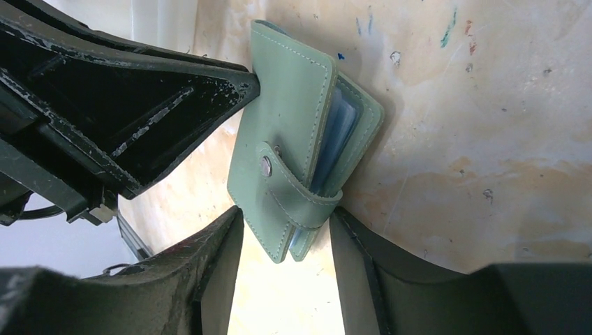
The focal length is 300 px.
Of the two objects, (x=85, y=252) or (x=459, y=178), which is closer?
(x=459, y=178)

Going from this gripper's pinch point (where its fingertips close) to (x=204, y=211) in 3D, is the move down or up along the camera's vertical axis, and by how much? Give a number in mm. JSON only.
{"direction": "down", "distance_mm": 21}

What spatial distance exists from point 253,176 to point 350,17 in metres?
0.091

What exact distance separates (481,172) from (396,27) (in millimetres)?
57

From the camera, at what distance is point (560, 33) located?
75 mm

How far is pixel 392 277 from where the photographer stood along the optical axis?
63 millimetres

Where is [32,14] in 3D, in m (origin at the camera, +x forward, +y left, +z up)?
(0.121, 0.107, 0.063)

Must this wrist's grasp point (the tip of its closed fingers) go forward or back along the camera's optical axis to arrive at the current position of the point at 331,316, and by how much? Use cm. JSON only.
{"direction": "forward", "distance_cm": 3.1}

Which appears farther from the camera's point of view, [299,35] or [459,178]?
[299,35]

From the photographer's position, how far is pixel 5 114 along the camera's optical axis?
0.106 m

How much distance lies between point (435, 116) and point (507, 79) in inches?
0.92

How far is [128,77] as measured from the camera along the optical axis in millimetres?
128

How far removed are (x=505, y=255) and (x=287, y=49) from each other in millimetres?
110

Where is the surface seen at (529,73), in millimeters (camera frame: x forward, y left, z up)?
(82, -64, 26)

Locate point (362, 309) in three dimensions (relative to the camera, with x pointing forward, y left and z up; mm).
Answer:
(84, -18, -39)

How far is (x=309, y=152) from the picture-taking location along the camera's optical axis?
12.3 cm

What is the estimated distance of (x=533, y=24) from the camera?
0.257 ft

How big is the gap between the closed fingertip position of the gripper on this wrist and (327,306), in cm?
7.3

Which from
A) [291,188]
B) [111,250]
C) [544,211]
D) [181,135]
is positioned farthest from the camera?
[111,250]

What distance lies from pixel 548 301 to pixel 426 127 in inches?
3.30

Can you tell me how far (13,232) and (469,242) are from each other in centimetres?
84.6

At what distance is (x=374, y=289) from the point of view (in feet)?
0.236

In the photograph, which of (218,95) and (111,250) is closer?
(218,95)

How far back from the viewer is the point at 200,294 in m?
0.077

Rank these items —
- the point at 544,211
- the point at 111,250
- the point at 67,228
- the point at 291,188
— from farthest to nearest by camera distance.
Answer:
1. the point at 111,250
2. the point at 67,228
3. the point at 291,188
4. the point at 544,211

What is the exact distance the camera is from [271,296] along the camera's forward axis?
0.232 m

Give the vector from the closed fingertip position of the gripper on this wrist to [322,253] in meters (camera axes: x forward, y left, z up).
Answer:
(0.022, -0.019, -0.027)
